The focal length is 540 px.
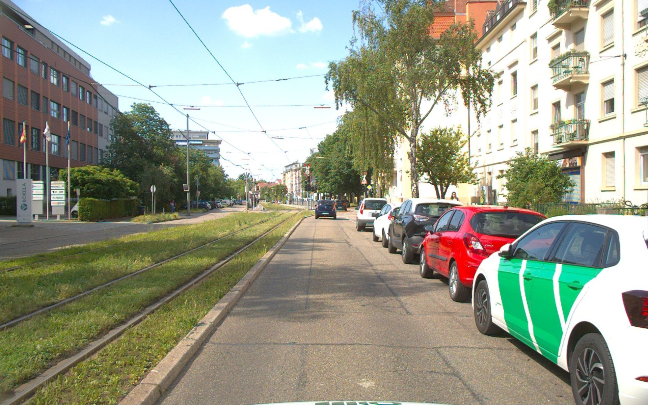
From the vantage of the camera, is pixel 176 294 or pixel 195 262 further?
pixel 195 262

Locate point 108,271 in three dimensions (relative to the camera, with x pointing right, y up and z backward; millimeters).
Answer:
(-4344, -1359, -10718)

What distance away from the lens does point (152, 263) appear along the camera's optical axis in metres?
13.1

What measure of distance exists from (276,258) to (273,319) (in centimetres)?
721

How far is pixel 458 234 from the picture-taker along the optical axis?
344 inches

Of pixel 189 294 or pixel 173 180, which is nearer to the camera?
pixel 189 294

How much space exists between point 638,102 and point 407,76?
10.3 m

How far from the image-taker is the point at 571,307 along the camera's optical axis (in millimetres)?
4356

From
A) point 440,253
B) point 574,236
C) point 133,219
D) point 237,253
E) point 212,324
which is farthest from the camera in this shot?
point 133,219

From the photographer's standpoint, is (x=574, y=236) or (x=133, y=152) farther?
(x=133, y=152)

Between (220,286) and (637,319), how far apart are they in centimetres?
721

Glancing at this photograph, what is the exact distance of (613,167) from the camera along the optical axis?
85.3 feet

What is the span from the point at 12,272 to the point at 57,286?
128 inches

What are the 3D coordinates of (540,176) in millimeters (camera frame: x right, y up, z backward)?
(8814, 892, -22696)

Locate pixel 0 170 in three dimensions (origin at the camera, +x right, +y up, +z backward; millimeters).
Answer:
(-34732, 2847, -57624)

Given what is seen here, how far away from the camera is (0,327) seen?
6423 mm

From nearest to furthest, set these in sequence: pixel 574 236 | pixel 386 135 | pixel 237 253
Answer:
1. pixel 574 236
2. pixel 237 253
3. pixel 386 135

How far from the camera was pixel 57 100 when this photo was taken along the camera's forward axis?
7376 cm

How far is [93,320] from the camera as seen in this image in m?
6.56

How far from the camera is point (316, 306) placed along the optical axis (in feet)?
25.5

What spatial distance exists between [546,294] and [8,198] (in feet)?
219

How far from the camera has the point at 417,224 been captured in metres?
13.2

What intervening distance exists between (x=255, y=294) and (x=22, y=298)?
11.0ft
